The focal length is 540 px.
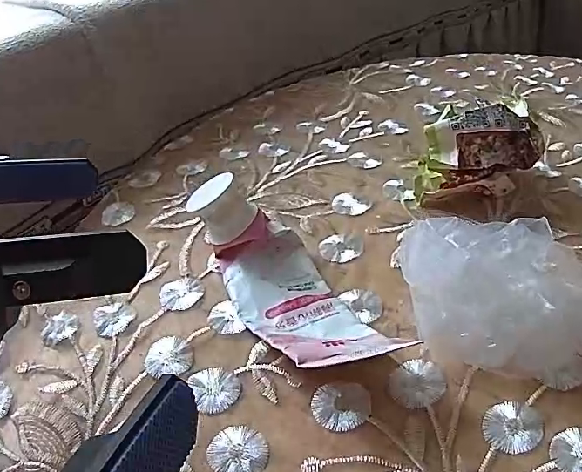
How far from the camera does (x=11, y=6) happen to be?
423 mm

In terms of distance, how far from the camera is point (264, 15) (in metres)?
0.476

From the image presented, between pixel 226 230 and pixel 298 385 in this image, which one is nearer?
pixel 298 385

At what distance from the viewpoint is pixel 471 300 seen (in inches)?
7.71

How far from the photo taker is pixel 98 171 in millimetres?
383

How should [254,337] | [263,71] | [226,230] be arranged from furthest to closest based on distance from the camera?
1. [263,71]
2. [226,230]
3. [254,337]

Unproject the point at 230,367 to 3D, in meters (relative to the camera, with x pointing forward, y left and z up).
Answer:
(0.223, 0.027, -0.055)

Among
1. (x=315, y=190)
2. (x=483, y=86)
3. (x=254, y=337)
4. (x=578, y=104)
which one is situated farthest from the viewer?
(x=483, y=86)

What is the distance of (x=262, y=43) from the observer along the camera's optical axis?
19.01 inches

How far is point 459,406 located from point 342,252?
10.9 cm

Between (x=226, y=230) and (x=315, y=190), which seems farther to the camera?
(x=315, y=190)

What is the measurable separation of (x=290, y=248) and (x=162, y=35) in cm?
23.2

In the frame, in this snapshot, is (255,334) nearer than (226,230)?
Yes

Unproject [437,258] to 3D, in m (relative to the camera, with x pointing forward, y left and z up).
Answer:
(0.208, -0.058, -0.009)

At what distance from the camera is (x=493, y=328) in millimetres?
193

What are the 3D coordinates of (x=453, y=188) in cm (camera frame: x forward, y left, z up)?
(28.5, -8.9, 2.6)

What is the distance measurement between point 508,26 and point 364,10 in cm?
48.2

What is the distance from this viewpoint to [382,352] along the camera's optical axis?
0.207 m

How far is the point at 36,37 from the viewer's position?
1.072ft

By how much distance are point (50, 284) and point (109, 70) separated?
0.936ft

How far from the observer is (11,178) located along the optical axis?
0.202 m

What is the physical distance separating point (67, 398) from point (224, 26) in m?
0.341

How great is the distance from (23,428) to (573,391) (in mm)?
232
